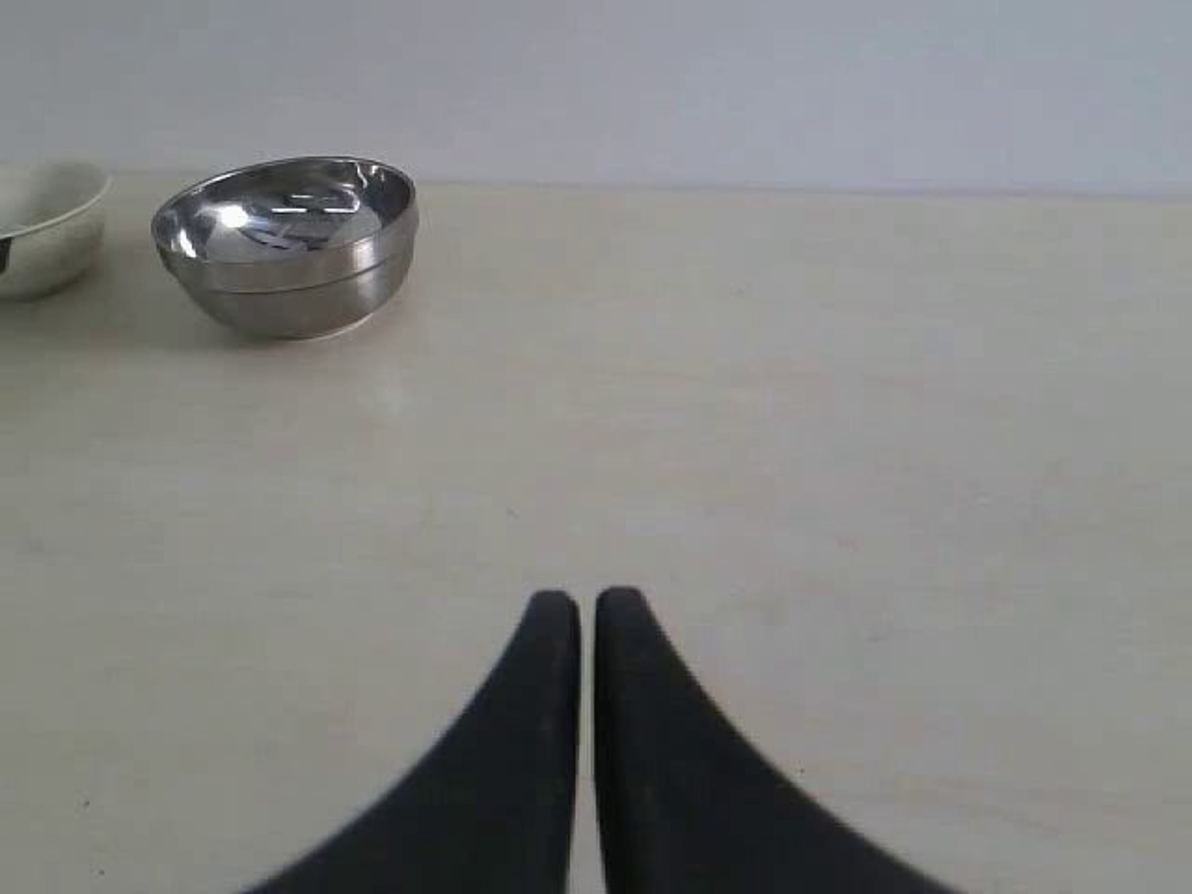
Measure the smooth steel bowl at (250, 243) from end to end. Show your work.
Physical size ≈ 12.7 cm
Edges: (165, 265), (415, 234)
Apparent size = √((415 - 165)² + (265 - 234)²) = 252 px
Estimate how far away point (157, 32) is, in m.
0.657
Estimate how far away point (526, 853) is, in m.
0.063
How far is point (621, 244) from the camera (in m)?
0.595
